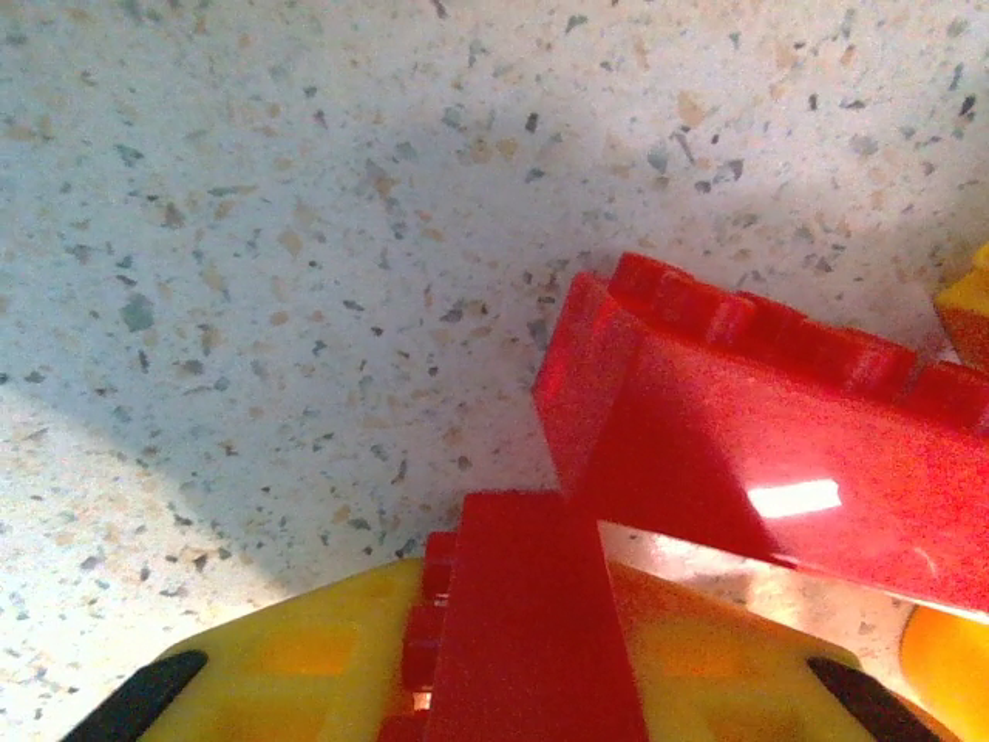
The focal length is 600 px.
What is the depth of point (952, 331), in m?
0.09
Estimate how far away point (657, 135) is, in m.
0.08
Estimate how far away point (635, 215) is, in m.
0.08
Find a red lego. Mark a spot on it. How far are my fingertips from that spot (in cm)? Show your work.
Where the fingertips would meet: pixel (502, 591), depth ~ 9.3 cm
Red lego: pixel (716, 418), depth ~ 5.5 cm
Forward = object depth - fingertip depth = 5.5 - 9.3 = -3.8 cm
Right of the fingertips ~ 1.9 cm
Down from the fingertips ~ -3.0 cm
Total distance = sqrt(forward**2 + right**2 + down**2) = sqrt((-3.8)**2 + 1.9**2 + (-3.0)**2) = 5.2 cm
